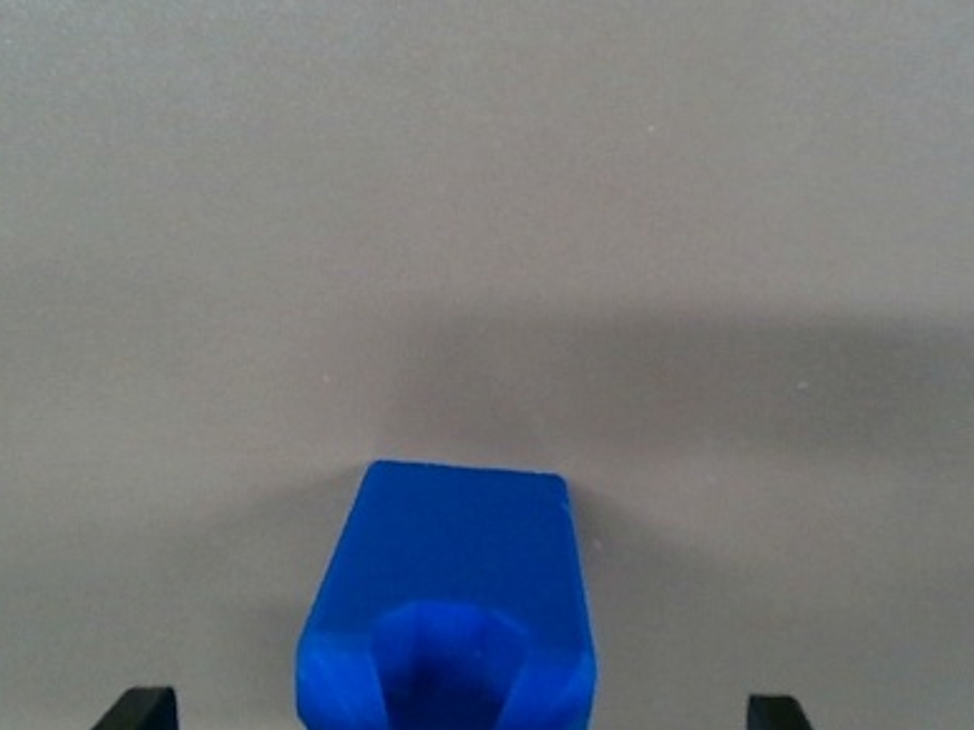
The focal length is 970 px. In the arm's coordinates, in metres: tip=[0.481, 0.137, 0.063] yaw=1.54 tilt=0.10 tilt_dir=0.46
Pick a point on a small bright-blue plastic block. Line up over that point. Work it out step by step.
Small bright-blue plastic block: at (446, 653)
Where the gripper would land: (479, 692)
Offset right in the picture ≈ -0.005 m
Offset up in the picture ≈ 0.005 m
Picture right, in the arm's axes = (cos(yaw), sin(yaw)) = (cos(1.54), sin(1.54)) = (0.031, 1.000)
Picture up, in the arm's axes = (-sin(yaw), cos(yaw)) = (-1.000, 0.031)
Move = offset right * picture right + offset up * picture up = -0.005 * (0.031, 1.000) + 0.005 * (-1.000, 0.031) = (-0.005, -0.005) m
Goal = tip + move = (0.481, 0.137) + (-0.005, -0.005) = (0.476, 0.132) m
Distance to move = sqrt((-0.005)^2 + (-0.005)^2) = 0.007 m
Lined up to begin with (within 0.02 m)? 0.007 < 0.02, so yes
